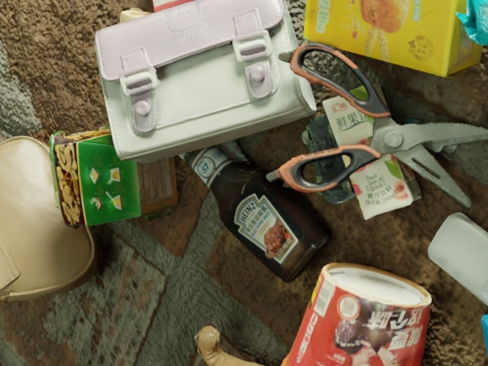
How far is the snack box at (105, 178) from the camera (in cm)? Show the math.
Opposite edges: (54, 178), (176, 178)
Real span ≈ 14.2 cm
Apparent span = 176 - 54 = 122 px
Focal length ≈ 820 px
Depth = focal length · real span / apparent span = 820 · 14.2 / 122 = 95.4 cm
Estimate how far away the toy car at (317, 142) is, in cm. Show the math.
Opposite edges: (312, 118), (342, 203)
Real span ≈ 9.1 cm
Apparent span = √((342 - 312)² + (203 - 118)²) = 90 px
Depth = focal length · real span / apparent span = 820 · 9.1 / 90 = 82.9 cm
